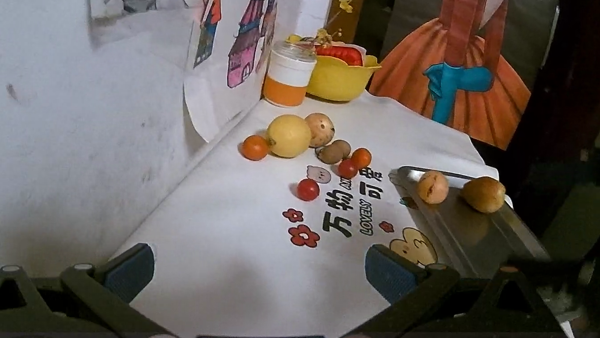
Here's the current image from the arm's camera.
If pixels are streamed from the bottom row upward, does the small red tomato at 307,190 arrive after the yellow round fruit at 287,133?

No.

Sorting the small red tomato at 307,190 and the yellow round fruit at 287,133 by pixel row counted from the top, smallest first, which ends up first in the list: the small red tomato at 307,190 or the yellow round fruit at 287,133?

The yellow round fruit.

